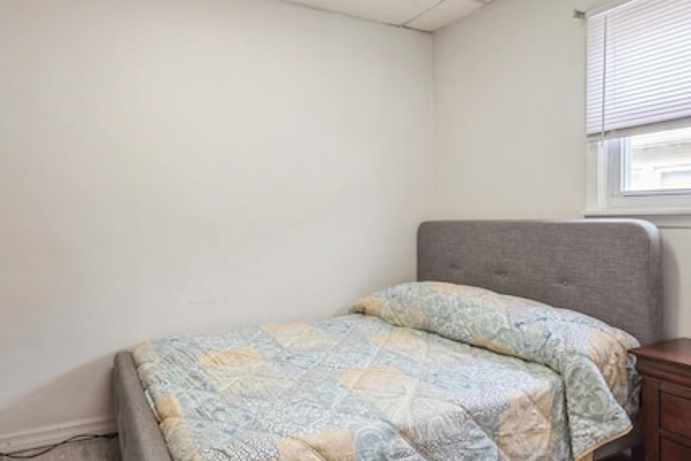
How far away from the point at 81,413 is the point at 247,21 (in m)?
2.35

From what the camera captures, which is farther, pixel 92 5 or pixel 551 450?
pixel 92 5

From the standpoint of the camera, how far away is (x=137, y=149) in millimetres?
2284

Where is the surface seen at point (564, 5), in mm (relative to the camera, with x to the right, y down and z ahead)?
(1163, -1220, 2557)

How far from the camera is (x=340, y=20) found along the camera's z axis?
9.74 ft

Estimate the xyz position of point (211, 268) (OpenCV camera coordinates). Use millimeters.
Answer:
(-779, 215, 2528)

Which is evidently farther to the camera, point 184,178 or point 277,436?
point 184,178

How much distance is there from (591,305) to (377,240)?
4.28 feet

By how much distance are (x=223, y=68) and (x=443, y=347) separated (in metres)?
1.93

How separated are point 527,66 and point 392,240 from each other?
4.45 feet

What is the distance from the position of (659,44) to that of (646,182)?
635mm

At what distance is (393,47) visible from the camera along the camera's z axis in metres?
3.20

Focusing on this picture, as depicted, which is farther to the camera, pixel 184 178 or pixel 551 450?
pixel 184 178

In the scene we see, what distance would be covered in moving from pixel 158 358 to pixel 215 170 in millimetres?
1085

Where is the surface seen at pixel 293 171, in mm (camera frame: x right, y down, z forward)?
(-337, -374, 2806)

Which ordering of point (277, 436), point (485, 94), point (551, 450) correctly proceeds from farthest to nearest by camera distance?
1. point (485, 94)
2. point (551, 450)
3. point (277, 436)

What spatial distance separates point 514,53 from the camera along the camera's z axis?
2.81 m

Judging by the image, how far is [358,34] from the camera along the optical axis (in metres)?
3.05

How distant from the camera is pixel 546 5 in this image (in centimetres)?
264

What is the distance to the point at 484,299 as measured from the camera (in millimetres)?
2402

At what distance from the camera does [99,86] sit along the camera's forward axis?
7.13ft

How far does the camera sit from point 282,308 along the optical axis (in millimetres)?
2787

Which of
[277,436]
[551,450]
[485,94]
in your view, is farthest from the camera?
[485,94]
